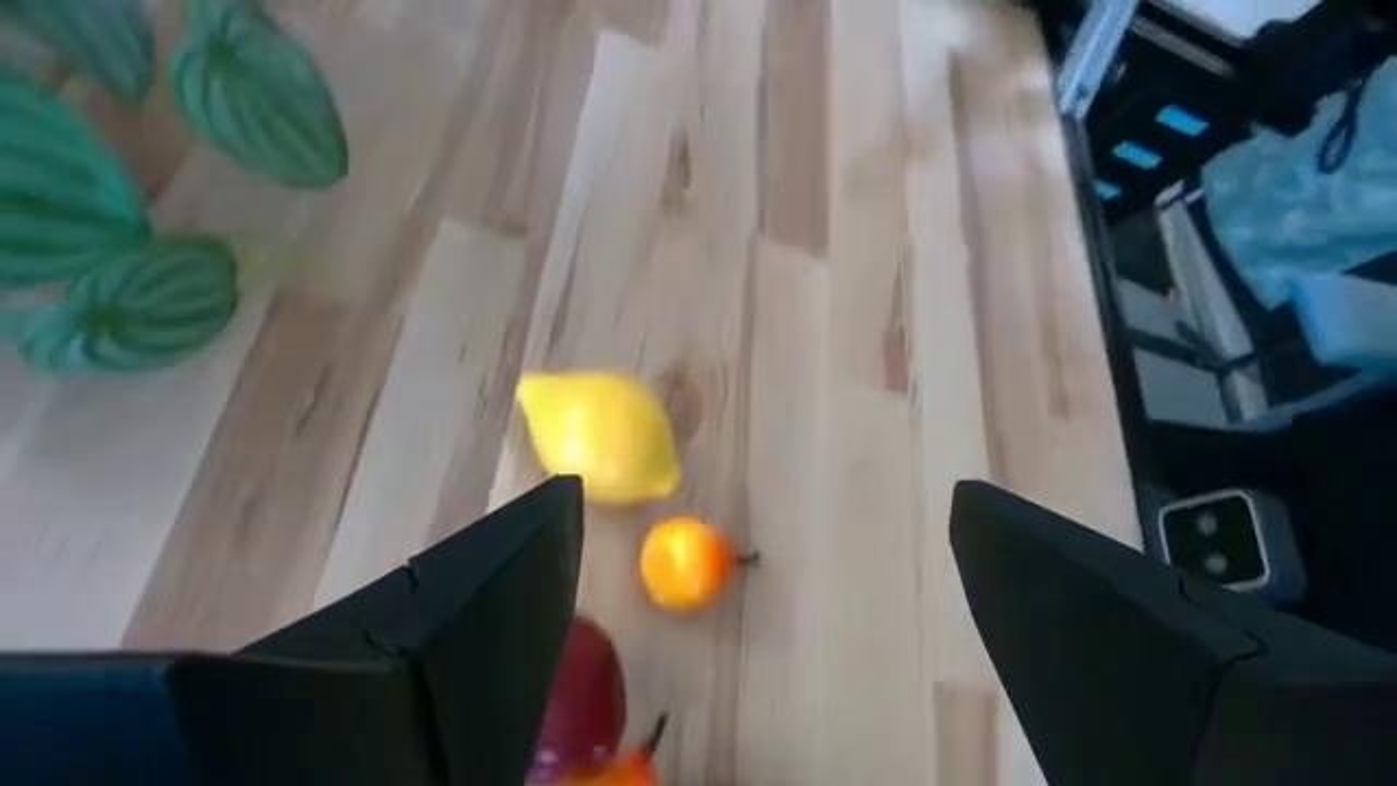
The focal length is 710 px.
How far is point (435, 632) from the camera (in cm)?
6.3
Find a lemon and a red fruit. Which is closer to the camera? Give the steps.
Lemon: at (594, 413), depth ≈ 23.5 cm
Red fruit: at (583, 719), depth ≈ 19.0 cm
Comparison: 19.0 < 23.5
Answer: red fruit
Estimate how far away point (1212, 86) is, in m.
0.58
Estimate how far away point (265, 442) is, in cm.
22.6
